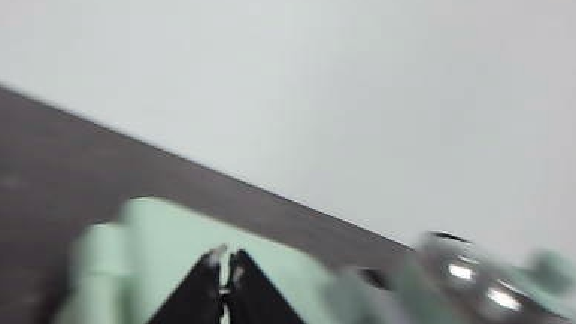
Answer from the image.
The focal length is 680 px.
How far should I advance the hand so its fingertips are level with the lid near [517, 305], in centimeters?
Approximately 26.0 cm
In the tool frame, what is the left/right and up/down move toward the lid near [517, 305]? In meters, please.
Right 0.186 m / down 0.198 m
